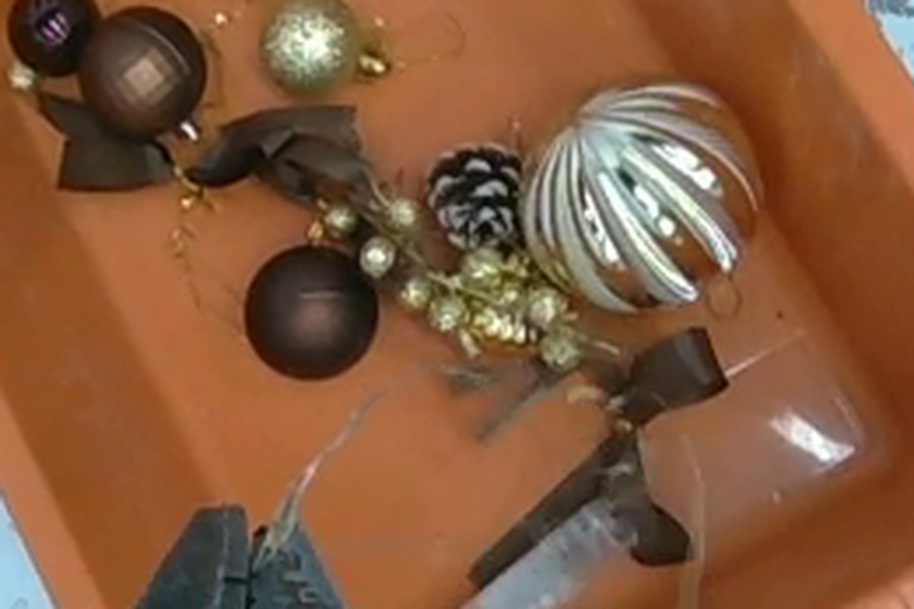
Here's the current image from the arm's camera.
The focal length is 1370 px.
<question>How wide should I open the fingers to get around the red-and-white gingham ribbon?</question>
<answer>I can't find the red-and-white gingham ribbon in this picture.</answer>
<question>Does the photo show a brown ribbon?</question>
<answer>yes</answer>
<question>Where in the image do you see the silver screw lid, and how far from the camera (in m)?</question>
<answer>There isn't a silver screw lid in this view.</answer>
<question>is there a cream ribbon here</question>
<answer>no</answer>
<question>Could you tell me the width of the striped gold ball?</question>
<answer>I'd put it at 0.070 m.</answer>
